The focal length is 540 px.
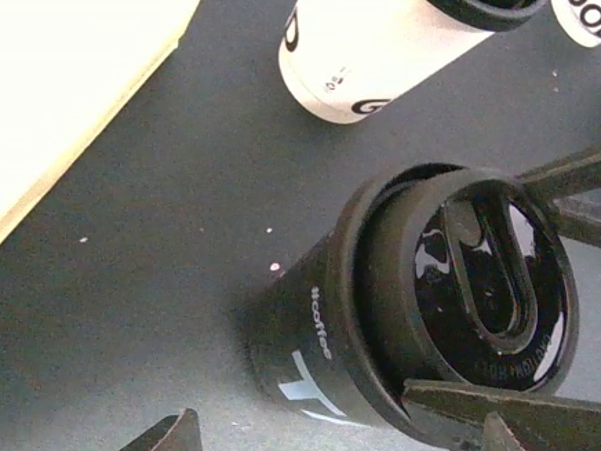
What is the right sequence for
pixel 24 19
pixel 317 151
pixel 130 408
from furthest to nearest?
pixel 317 151, pixel 130 408, pixel 24 19

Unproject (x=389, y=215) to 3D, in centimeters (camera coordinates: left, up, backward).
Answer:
(-2.4, 0.3, -14.6)

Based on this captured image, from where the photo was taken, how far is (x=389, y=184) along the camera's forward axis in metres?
0.155

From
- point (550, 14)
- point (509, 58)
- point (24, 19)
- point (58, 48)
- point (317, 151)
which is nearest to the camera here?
point (24, 19)

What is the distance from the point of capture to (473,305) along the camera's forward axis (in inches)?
5.66

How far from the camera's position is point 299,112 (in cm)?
28.2

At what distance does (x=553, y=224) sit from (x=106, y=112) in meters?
0.169

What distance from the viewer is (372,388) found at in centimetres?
13.5

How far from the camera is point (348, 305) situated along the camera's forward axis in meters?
0.139

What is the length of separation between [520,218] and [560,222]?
0.016 m

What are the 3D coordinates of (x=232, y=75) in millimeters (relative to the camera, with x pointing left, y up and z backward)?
(33, 73, -271)

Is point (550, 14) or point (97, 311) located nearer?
point (97, 311)

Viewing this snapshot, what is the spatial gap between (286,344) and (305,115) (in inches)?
5.63

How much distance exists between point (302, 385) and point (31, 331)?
10.1 cm

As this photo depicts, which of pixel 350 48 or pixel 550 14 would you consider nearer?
pixel 350 48

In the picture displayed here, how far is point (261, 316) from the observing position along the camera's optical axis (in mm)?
210

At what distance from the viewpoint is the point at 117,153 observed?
0.765 feet

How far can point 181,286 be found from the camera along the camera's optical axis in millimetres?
226

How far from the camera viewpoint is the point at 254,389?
0.737ft

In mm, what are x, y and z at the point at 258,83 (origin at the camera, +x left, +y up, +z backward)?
(20, 70, -276)

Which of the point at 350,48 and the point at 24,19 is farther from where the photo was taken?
the point at 350,48

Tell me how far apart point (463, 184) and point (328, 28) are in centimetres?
11.8
